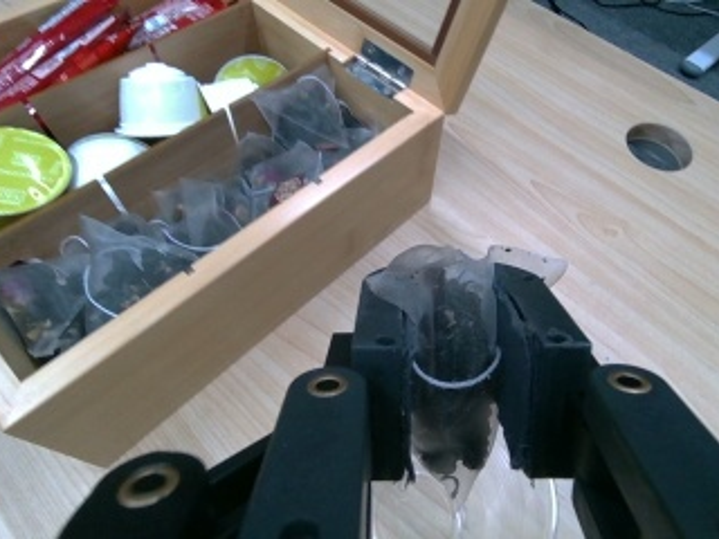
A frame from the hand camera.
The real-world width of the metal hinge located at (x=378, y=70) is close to 2.0 cm.
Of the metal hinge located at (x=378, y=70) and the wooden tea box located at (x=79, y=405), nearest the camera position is the wooden tea box.
